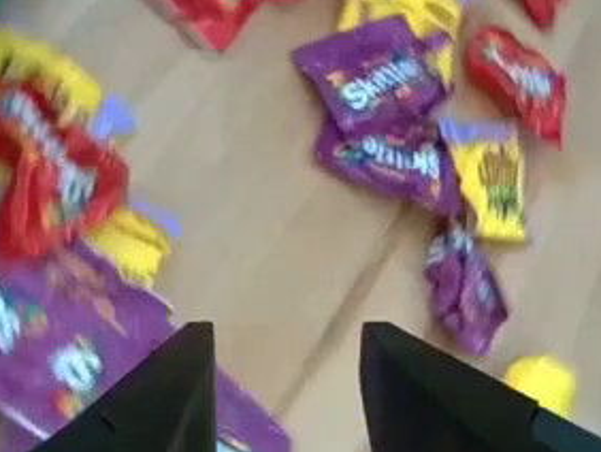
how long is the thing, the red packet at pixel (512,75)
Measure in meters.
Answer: 0.08
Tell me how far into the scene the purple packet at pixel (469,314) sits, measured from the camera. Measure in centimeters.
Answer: 37
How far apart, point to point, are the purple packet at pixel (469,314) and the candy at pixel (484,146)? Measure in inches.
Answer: 4
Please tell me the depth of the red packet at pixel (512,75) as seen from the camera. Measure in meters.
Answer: 0.43
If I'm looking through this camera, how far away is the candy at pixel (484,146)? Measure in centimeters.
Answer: 40
